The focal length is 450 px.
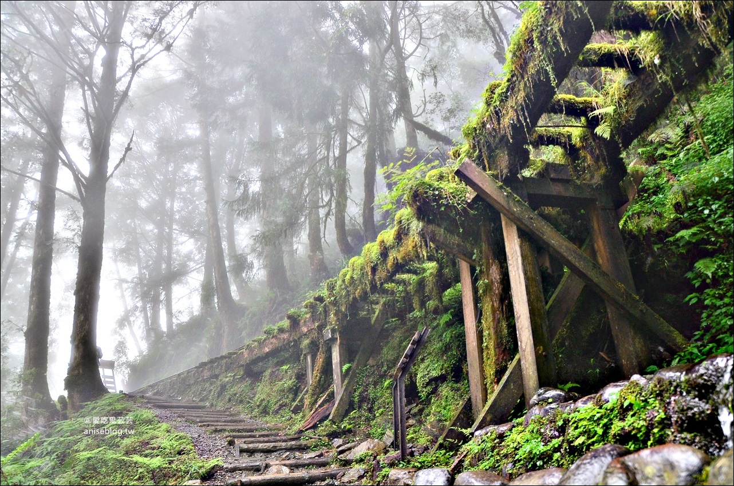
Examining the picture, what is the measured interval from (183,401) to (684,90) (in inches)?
663

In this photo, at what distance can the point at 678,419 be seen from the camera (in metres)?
3.00

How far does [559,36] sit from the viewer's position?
4051 millimetres

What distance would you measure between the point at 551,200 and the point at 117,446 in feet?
26.2

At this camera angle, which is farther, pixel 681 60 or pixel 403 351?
pixel 403 351

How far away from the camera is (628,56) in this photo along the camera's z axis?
462 cm

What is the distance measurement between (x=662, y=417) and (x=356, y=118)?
104ft

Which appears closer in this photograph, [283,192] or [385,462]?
[385,462]

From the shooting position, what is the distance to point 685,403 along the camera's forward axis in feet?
9.92

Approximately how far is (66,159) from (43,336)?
514 cm

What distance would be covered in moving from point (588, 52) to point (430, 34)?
18.6m

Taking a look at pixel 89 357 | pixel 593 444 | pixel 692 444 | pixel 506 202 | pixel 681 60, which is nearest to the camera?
pixel 692 444

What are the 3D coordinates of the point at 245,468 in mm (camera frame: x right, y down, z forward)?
(-1797, 3337, 6637)

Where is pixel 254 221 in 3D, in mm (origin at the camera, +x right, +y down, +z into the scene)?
(-9399, -1794, 37531)

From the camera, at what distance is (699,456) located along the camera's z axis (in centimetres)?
256

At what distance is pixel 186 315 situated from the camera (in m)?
29.5

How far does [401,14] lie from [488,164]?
1731 centimetres

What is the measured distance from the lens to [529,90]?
4.63 meters

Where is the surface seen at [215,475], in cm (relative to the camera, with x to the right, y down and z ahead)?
(-212, 326, 629)

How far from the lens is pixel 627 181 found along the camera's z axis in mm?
5918

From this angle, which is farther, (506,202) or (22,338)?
(22,338)

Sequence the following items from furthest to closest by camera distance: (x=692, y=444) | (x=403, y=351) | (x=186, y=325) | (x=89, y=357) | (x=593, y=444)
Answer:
(x=186, y=325), (x=89, y=357), (x=403, y=351), (x=593, y=444), (x=692, y=444)

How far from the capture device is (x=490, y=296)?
18.9 ft
